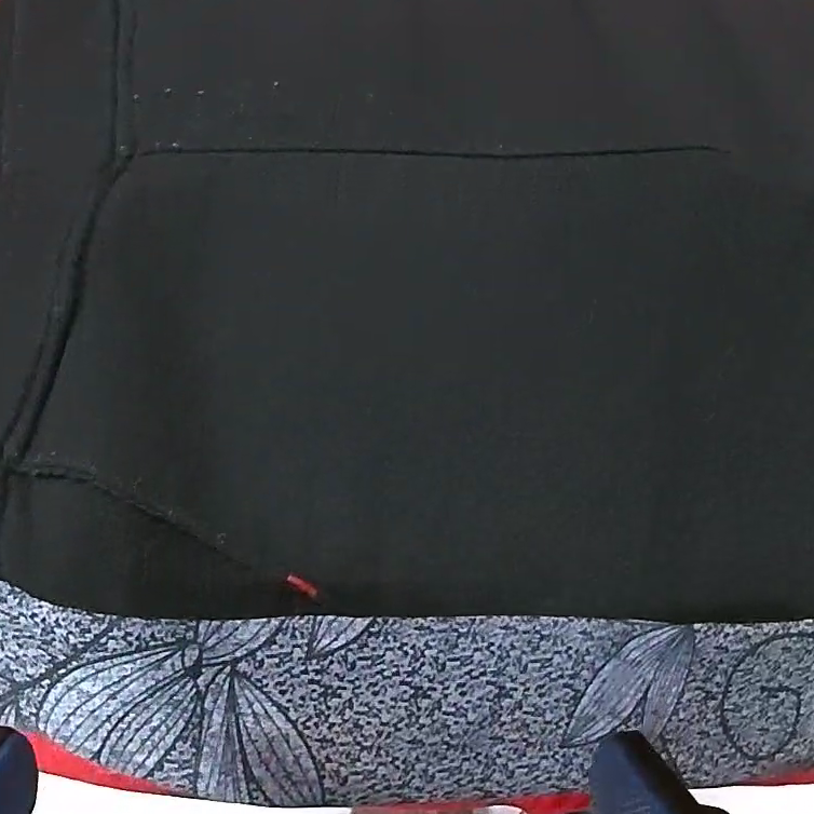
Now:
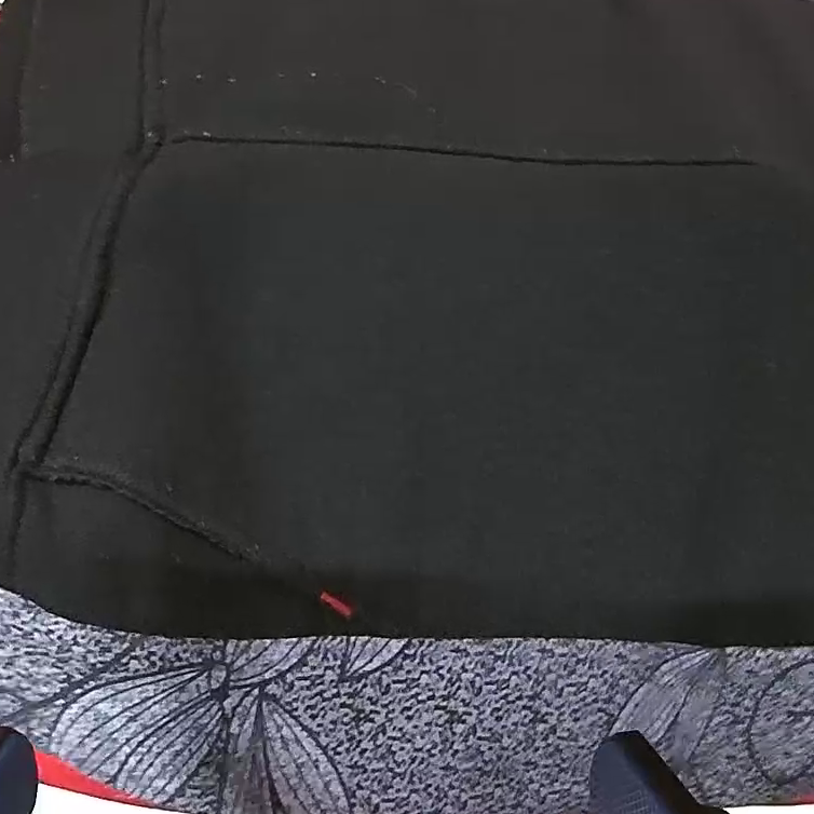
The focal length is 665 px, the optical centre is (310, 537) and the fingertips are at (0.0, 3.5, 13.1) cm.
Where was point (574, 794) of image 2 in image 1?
[543, 768]
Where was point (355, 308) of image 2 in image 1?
[317, 307]
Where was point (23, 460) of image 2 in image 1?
[6, 457]
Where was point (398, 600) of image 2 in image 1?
[362, 582]
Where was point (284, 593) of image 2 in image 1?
[251, 577]
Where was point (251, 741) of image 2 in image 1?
[224, 716]
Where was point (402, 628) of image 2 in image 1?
[366, 608]
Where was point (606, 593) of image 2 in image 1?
[569, 573]
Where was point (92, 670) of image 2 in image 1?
[74, 651]
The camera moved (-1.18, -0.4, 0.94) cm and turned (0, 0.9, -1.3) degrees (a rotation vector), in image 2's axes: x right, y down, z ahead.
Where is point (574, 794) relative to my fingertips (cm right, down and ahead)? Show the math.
Match in image 1: (543, 768)
Lens distortion: too large to triangulate
Depth: about 17.3 cm
Right of the camera: about 7.7 cm
Down from the camera: about 7.5 cm
Offset = (right, down, depth) - fingertips = (7.7, 7.5, 17.3) - (0.0, 3.5, 13.1) = (7.7, 4.0, 4.2) cm
Is that point where the fingertips would close? no
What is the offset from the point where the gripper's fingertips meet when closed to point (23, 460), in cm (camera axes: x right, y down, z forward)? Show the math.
Match in image 1: (6, 457)
Lens distortion: too large to triangulate
Depth: about 15.5 cm
Right of the camera: about -7.2 cm
Down from the camera: about -1.9 cm
Offset = (right, down, depth) - fingertips = (-7.2, -1.9, 15.5) - (0.0, 3.5, 13.1) = (-7.2, -5.4, 2.4) cm
Is that point where the fingertips would close? no
